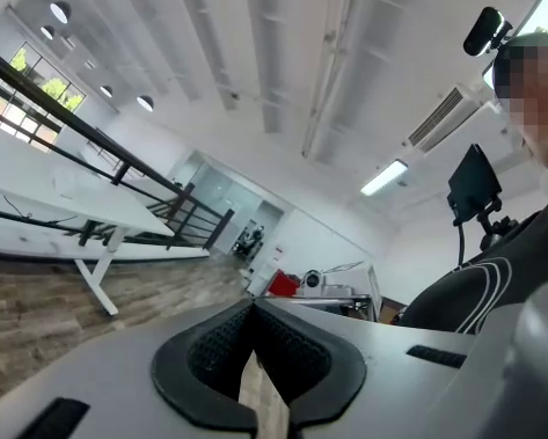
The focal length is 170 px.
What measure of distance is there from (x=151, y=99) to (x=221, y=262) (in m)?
6.40

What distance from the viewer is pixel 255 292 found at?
4709 mm

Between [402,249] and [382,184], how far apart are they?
2348 millimetres

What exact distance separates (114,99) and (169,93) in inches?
136.35

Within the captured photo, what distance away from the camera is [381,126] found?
3295 millimetres

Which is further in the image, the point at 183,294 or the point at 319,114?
the point at 319,114

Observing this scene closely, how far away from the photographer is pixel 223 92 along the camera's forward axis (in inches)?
203.30

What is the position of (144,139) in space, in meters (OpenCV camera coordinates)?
(-5.738, -3.642, 6.153)

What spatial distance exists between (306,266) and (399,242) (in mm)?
3016

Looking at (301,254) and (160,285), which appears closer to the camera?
(160,285)

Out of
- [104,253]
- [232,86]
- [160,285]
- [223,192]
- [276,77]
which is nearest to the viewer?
[104,253]

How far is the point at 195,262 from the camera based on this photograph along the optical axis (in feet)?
14.01

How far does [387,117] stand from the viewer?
3017mm

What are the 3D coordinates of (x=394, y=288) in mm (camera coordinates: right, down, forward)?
(3138, 1776, 4025)

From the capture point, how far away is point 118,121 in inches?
248.11

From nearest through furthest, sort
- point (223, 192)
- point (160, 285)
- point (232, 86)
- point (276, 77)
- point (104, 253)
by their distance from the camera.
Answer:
point (104, 253) → point (160, 285) → point (276, 77) → point (232, 86) → point (223, 192)

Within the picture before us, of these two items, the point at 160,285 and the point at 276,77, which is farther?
the point at 276,77

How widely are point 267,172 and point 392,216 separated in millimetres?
4516

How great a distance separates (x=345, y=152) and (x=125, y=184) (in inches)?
201.25

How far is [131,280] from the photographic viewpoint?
5.918 ft

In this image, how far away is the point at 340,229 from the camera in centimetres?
546.3

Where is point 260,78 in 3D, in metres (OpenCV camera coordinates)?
(-0.246, -3.557, 3.680)

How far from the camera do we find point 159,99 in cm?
640.7
